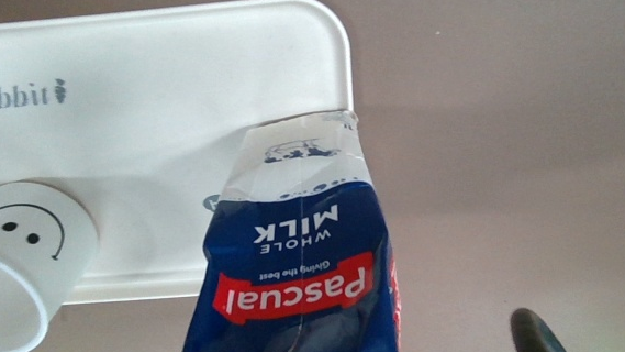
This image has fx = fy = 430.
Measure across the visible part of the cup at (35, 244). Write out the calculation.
Physical size ≈ 11.1 cm
Edge pixels: (35, 184), (35, 347)
Size in pixels = 347 - 184 = 163 px
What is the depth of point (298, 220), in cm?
16.1
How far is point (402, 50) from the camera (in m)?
0.28
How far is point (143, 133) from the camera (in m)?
0.29
